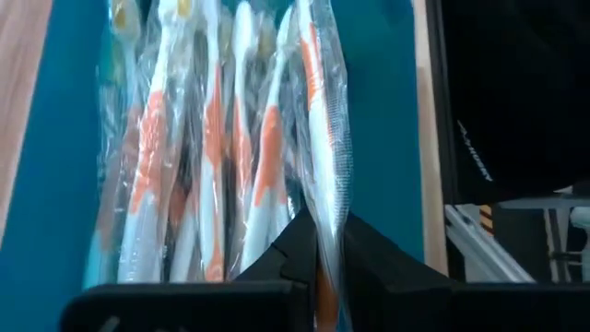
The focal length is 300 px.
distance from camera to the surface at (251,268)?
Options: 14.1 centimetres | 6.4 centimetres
6.4 centimetres
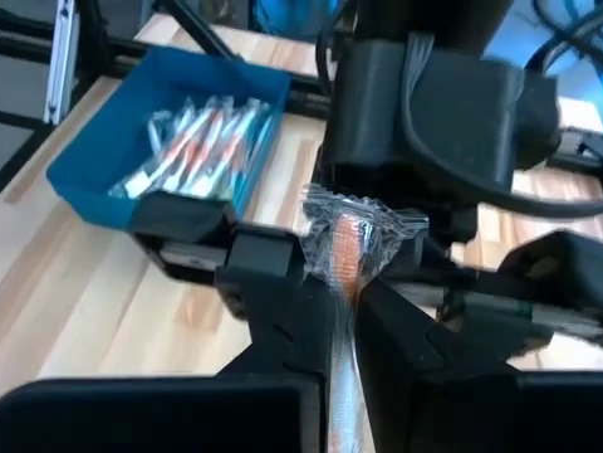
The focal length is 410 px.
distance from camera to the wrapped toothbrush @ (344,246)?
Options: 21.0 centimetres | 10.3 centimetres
10.3 centimetres
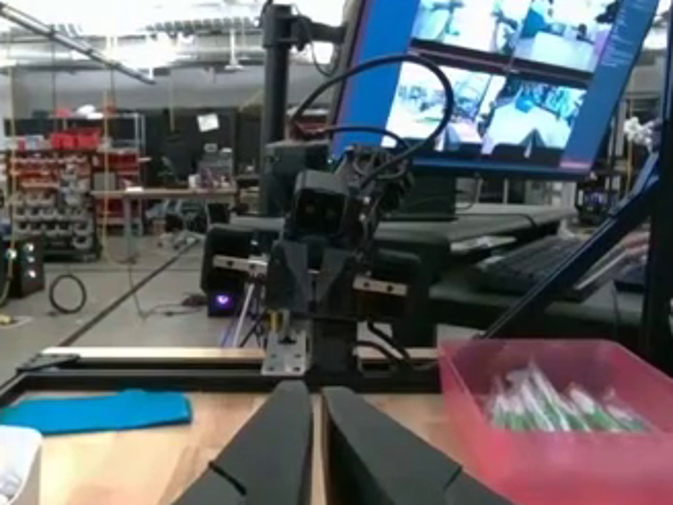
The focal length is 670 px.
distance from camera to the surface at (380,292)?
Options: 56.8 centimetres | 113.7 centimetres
56.8 centimetres
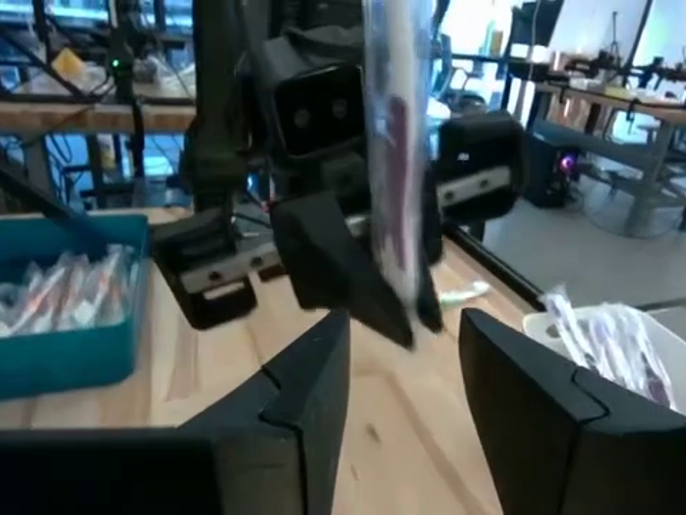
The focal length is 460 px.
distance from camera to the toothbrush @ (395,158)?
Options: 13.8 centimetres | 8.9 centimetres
13.8 centimetres
